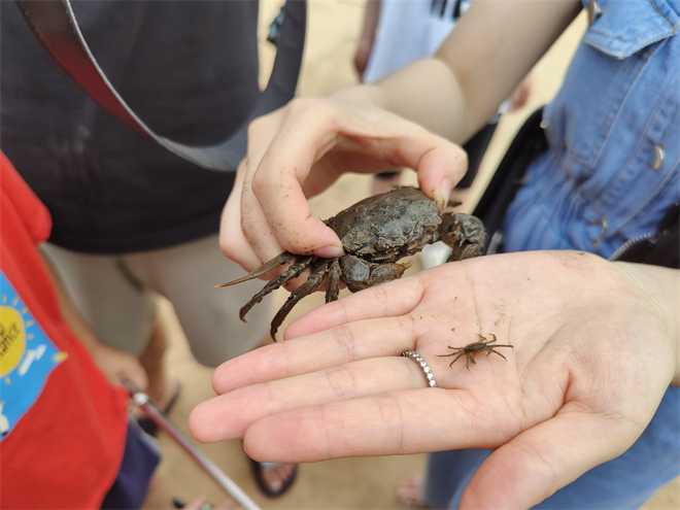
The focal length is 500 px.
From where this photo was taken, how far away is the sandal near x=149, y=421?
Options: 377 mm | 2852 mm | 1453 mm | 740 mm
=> 740 mm
